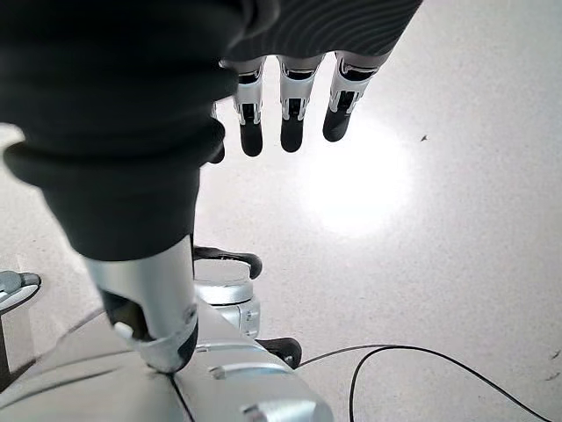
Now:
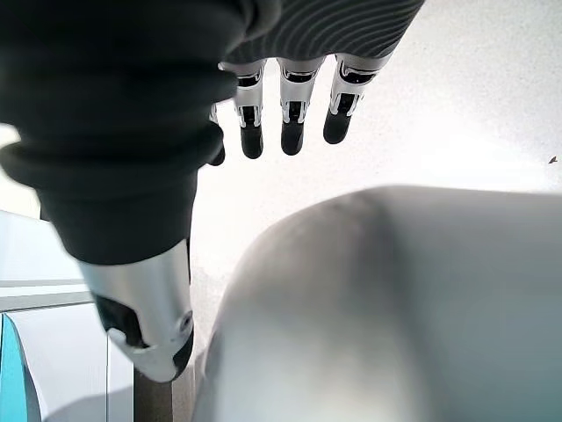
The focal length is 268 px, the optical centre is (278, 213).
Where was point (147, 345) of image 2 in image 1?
on the gripper
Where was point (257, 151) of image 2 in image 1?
on the gripper
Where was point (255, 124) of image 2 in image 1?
on the gripper
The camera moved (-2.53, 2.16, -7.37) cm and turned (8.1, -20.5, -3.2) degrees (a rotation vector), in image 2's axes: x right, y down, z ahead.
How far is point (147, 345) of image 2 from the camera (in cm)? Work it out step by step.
Match in image 1: it moves with the camera, so can't triangulate
Depth by eye ~ 7.4 cm
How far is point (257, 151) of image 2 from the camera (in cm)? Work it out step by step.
Match in image 1: it moves with the camera, so can't triangulate
Depth by eye ~ 18.0 cm
